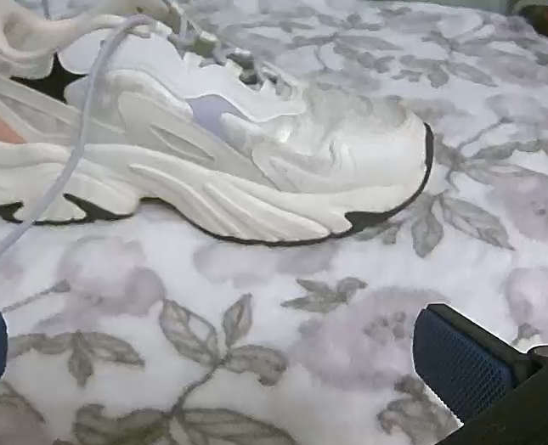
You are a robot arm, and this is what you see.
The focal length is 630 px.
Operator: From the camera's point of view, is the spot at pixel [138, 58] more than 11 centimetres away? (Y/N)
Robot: Y.
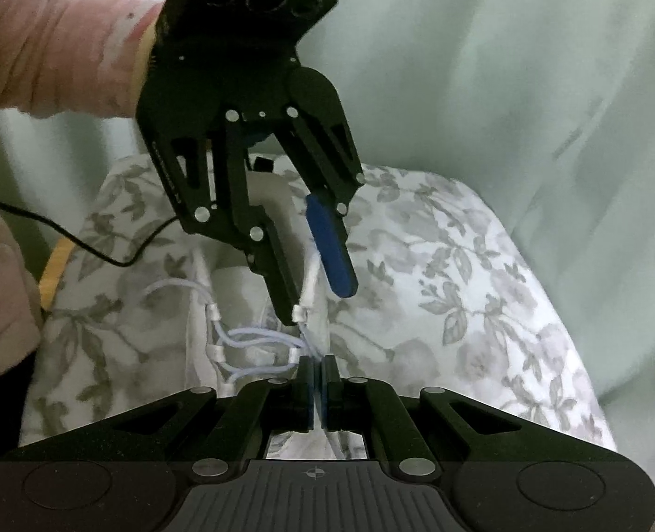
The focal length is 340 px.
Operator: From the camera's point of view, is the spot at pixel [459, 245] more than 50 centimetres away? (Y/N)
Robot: N.
